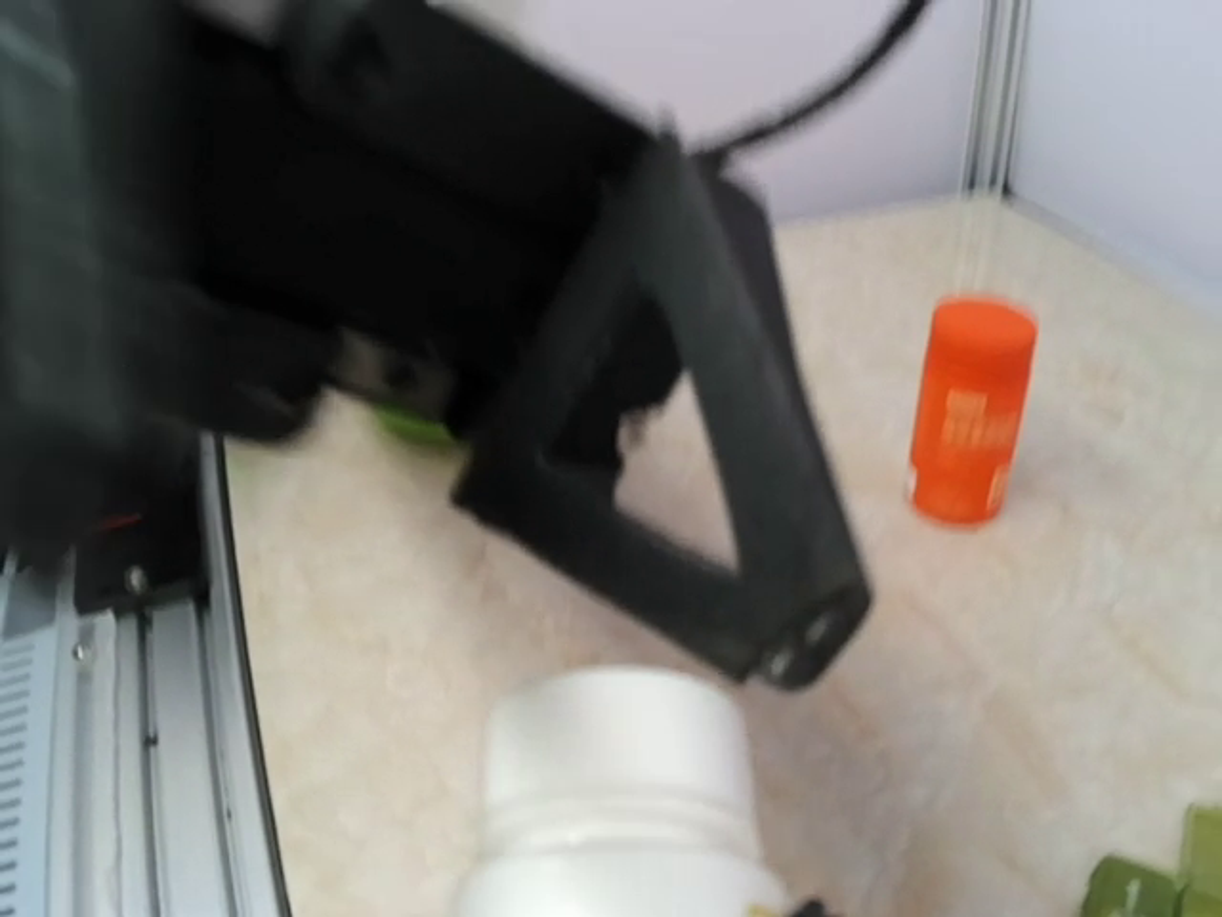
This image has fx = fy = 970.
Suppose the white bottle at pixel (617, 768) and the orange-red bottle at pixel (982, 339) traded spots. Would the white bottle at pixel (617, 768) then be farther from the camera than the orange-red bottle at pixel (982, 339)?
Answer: yes
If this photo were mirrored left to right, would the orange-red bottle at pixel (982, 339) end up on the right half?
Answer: no
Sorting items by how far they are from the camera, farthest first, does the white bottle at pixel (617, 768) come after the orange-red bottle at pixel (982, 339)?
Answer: yes
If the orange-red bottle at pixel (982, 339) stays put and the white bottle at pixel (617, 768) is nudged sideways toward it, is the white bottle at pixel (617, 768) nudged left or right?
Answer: right
